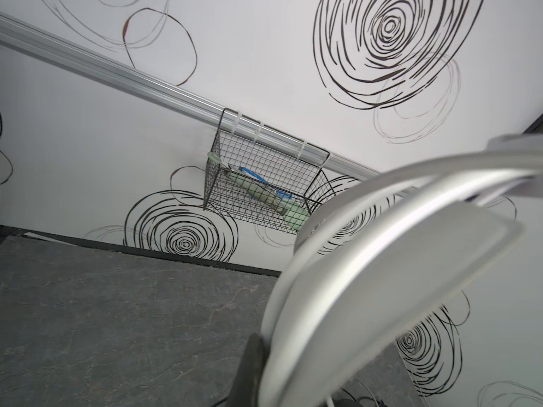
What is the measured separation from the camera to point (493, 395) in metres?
0.602

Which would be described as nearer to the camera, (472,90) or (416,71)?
(416,71)

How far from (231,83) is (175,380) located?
56.8 centimetres

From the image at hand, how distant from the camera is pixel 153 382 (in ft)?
1.481

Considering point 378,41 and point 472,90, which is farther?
point 472,90

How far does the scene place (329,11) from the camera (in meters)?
0.429

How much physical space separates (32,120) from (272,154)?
48.3 cm

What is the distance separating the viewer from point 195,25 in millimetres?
413

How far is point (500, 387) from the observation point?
0.594 meters

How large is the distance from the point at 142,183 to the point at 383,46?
23.67 inches

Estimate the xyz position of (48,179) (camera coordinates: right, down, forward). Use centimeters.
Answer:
(-50.6, -5.0, 53.3)

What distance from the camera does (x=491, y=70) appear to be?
539mm

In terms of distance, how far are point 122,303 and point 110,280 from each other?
6.5 cm

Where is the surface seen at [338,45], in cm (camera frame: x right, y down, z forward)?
(12.8, -28.4, 46.2)

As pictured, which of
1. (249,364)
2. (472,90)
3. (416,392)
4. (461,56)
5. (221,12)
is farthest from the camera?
(416,392)

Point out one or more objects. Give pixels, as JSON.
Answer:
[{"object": "white headband", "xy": [390, 271]}]

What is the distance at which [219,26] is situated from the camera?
1.373ft

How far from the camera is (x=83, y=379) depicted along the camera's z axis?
411 mm
